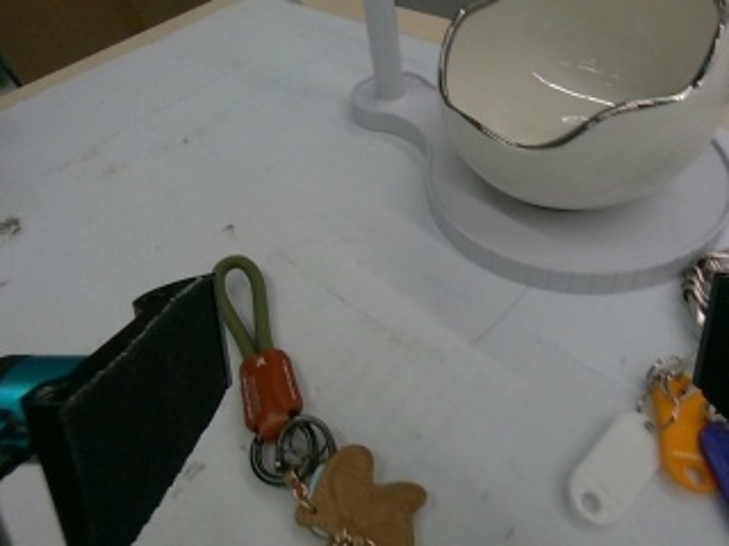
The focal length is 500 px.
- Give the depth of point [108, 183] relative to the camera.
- 35.9 cm
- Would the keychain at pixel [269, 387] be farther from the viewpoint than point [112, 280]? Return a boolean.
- False
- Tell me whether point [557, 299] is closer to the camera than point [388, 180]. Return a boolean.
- True
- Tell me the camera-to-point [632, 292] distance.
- 22.7 cm
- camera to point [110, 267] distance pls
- 30.1 cm
